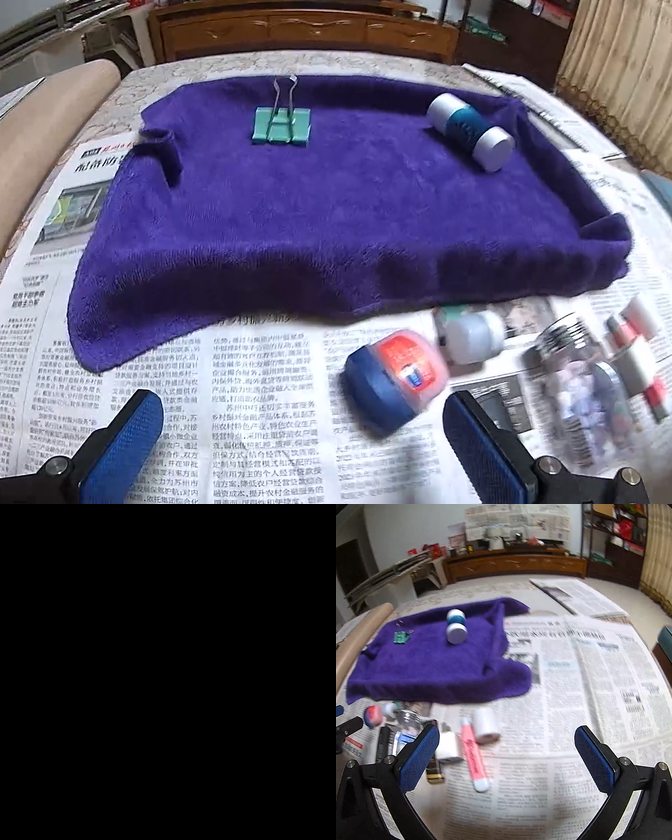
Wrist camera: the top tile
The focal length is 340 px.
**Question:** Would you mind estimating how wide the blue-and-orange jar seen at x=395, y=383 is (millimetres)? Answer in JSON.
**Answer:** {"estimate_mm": 40}

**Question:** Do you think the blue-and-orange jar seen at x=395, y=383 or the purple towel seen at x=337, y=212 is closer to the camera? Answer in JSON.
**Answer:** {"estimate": "blue-and-orange jar"}

